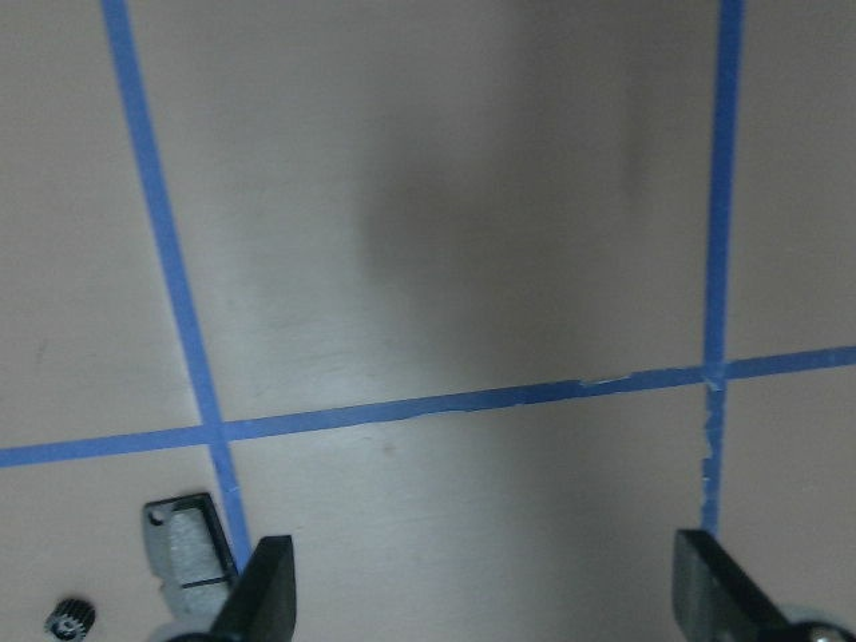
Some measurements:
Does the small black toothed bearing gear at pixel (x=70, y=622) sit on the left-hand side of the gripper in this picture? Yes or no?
yes
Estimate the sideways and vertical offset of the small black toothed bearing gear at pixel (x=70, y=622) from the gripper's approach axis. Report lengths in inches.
Move the gripper 8.0in left and 4.6in down.
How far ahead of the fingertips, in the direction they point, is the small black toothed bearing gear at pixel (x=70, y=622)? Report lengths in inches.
It's 5.9in.
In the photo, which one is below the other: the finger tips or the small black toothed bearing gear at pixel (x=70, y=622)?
The small black toothed bearing gear at pixel (x=70, y=622) appears below the finger tips in the photo.
